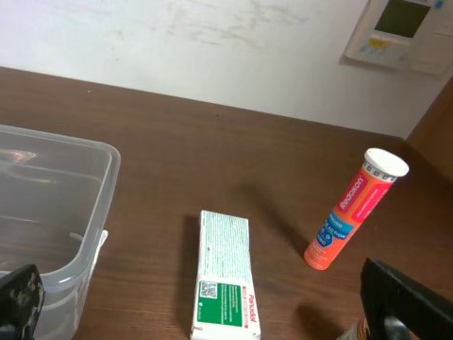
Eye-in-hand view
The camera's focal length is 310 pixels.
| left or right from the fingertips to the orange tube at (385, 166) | right |
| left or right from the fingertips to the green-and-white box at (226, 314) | right |
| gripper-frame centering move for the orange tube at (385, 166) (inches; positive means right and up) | (6, -1) |
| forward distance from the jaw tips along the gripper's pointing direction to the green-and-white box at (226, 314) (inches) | 4 |
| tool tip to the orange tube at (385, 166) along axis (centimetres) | 15 |
